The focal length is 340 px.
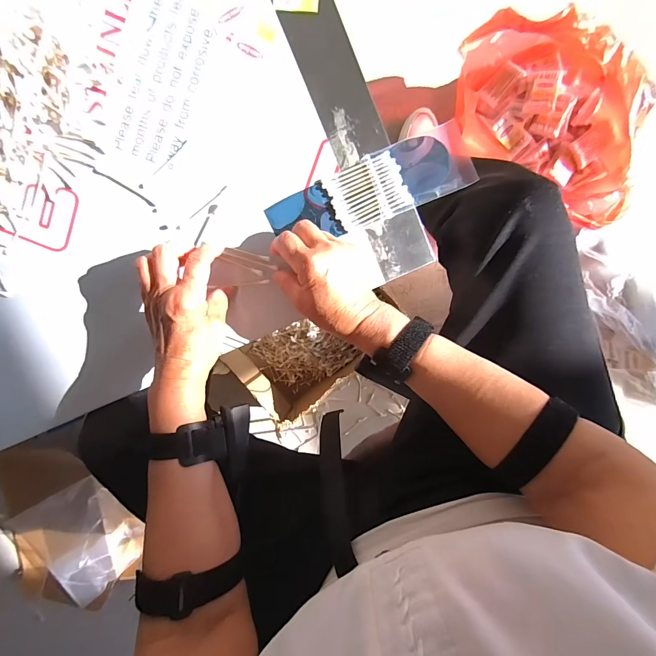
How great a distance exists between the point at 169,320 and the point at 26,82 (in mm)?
264

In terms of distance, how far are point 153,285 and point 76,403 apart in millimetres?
204

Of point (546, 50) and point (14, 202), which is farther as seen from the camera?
point (546, 50)

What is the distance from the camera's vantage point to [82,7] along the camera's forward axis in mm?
323

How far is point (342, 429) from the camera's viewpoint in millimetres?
865

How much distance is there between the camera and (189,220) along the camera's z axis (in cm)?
36.2

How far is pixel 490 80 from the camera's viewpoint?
2.251 ft

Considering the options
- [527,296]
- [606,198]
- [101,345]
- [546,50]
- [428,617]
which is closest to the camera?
[428,617]

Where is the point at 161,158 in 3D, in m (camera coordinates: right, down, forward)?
(-0.177, -0.180, 0.353)

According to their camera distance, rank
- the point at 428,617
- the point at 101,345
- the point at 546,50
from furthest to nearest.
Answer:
the point at 546,50 → the point at 101,345 → the point at 428,617

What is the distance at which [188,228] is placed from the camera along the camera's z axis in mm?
362

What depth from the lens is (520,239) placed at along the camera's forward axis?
1.105ft

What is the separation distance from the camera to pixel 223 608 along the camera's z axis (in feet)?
0.869

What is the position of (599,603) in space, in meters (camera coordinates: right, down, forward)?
(0.113, 0.114, 0.144)

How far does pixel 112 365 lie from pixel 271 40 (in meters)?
0.396

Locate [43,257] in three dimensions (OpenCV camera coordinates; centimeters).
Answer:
(-31.2, -7.7, 36.4)

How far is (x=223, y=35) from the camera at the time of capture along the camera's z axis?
0.332m

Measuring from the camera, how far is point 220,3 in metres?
0.327

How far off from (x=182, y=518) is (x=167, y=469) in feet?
0.135

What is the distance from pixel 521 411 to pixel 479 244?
18.7cm

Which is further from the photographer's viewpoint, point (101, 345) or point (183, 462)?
point (101, 345)

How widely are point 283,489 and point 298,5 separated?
0.533 meters
